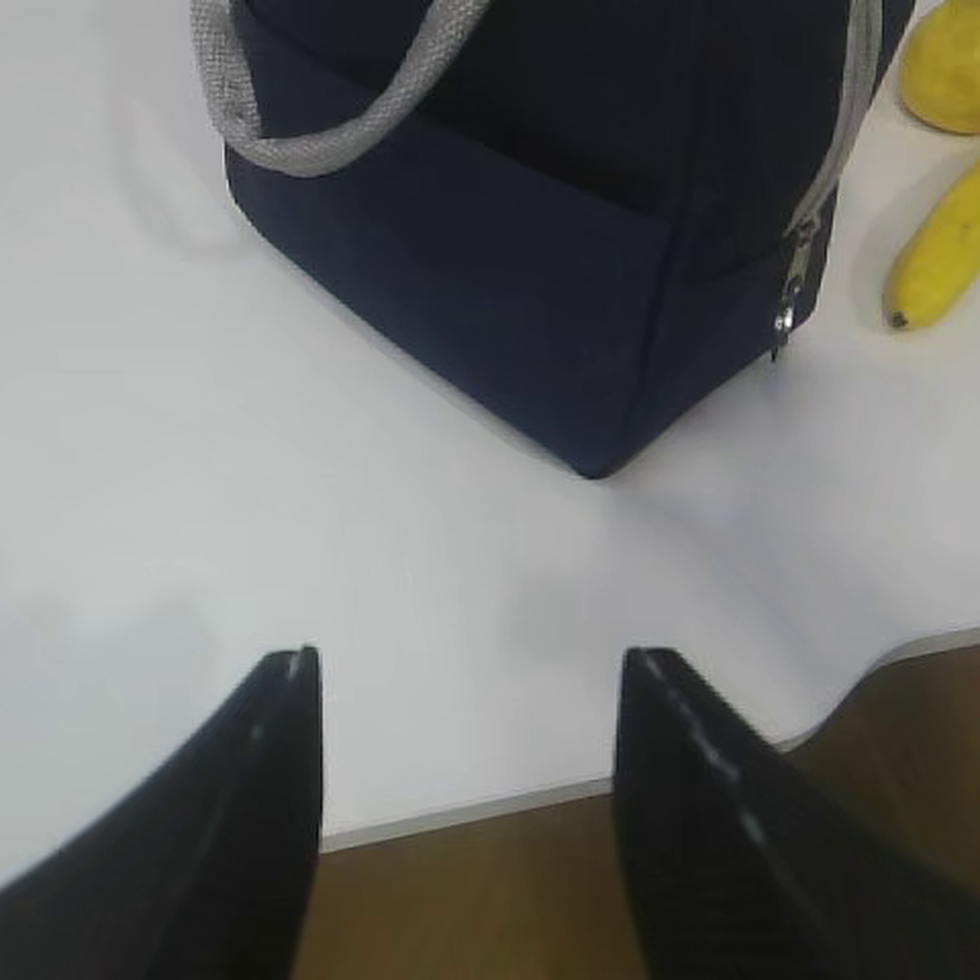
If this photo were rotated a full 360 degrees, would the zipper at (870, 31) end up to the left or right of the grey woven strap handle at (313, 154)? right
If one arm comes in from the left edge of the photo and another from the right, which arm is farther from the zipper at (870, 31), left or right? left
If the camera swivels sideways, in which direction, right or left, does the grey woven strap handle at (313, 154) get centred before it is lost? left
